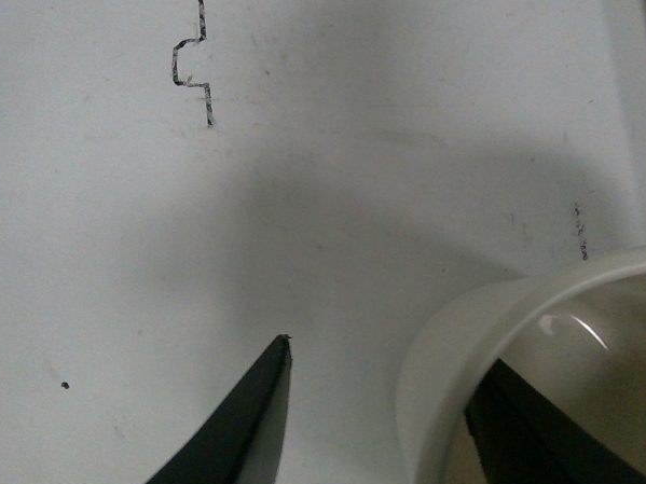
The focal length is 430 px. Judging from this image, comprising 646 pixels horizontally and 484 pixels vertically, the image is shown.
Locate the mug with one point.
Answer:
(441, 348)

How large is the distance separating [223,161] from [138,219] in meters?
0.04

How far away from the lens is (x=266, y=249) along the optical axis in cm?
16.2

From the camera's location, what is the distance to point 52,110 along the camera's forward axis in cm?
17.4

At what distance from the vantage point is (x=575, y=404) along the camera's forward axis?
5.78 inches

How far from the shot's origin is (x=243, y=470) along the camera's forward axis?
6.3 cm

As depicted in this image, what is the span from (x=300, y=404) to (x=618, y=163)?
0.15 metres

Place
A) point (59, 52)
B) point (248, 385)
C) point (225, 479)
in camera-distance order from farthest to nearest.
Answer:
point (59, 52) → point (248, 385) → point (225, 479)

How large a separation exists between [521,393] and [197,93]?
0.15 m

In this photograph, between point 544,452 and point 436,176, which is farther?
point 436,176

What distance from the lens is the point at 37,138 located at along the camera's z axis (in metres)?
0.17

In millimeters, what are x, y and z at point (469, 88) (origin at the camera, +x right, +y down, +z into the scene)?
(57, -59, 166)

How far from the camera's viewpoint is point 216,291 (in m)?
0.16

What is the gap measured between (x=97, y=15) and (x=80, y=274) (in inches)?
4.23

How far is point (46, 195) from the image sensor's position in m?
0.17

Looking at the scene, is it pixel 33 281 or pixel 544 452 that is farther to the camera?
pixel 33 281

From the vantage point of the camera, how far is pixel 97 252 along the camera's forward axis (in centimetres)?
16.5

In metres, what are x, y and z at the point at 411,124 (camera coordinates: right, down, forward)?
(0.034, -0.045, 0.165)
